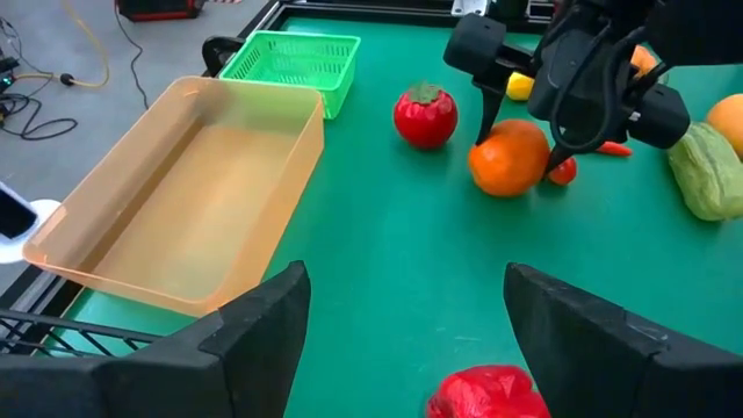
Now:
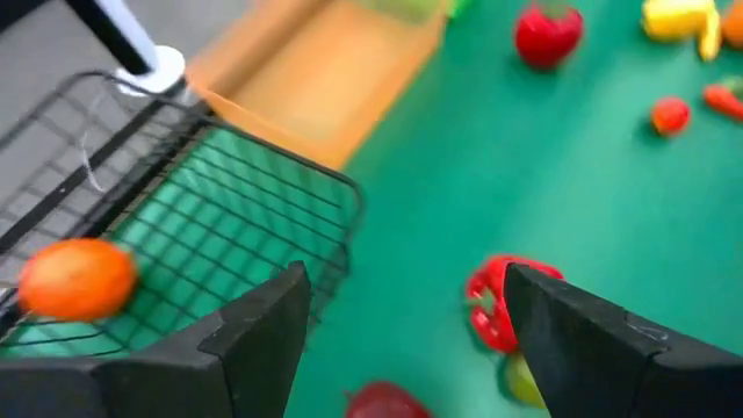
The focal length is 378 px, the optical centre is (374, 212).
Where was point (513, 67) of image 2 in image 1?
[403, 153]
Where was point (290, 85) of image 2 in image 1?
[172, 226]
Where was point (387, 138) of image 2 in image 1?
[293, 259]
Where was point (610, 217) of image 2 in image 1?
hidden
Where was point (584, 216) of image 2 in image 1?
hidden
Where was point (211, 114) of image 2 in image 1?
[76, 286]
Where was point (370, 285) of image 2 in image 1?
out of view
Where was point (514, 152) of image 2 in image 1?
[431, 238]
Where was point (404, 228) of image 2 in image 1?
[338, 361]
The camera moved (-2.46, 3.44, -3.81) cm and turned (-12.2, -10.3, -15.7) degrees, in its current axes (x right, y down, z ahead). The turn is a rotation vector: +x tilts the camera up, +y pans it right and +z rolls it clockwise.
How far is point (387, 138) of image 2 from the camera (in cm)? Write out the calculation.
Match in image 1: (293, 259)
Lens distortion: small
Without the rotation = (293, 259) rotated by (12.2, 10.3, 15.7) degrees = (363, 165)
Parallax in y = 165 - 138 = 27 px
Pixels from centre = 165 - 212 = -47 px
Depth = (focal length * move down - pixels from centre * move ahead) / parallax = (378 * 3.44 - (-47) * (-3.81)) / 27 = (1300.32 - 179.07) / 27 = 1121.25 / 27 = 41.5 cm
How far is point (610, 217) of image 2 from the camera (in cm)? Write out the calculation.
Match in image 1: hidden, so can't triangulate
Estimated depth ~ 35.0 cm
